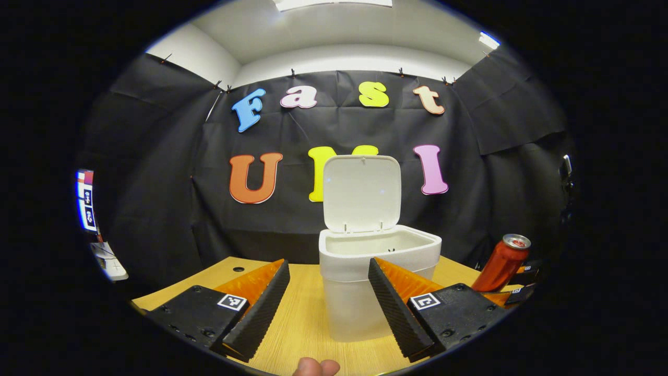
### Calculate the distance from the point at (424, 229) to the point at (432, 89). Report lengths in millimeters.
1048

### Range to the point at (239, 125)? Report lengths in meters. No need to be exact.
0.76

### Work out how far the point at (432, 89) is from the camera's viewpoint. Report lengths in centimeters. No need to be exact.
78

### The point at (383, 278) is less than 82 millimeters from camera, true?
No.

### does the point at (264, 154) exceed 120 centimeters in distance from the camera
No.

